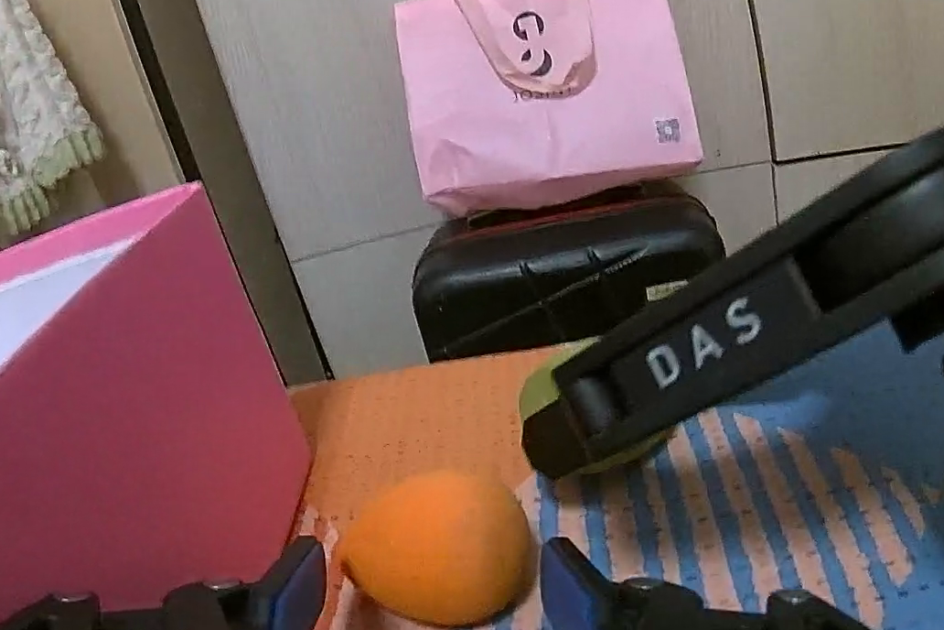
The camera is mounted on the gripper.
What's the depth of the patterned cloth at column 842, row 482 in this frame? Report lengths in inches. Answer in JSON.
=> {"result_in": 6.7}
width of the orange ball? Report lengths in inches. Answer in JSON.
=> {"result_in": 1.8}
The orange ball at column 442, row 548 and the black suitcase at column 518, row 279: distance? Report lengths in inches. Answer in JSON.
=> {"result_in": 22.5}
